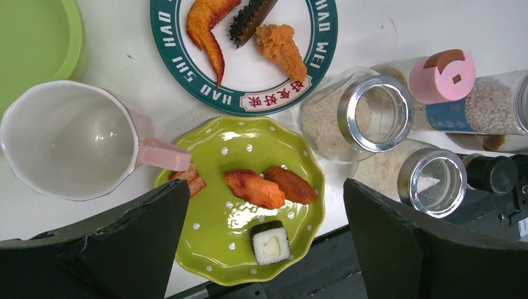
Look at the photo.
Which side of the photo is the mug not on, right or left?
right

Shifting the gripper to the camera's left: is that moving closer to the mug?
yes

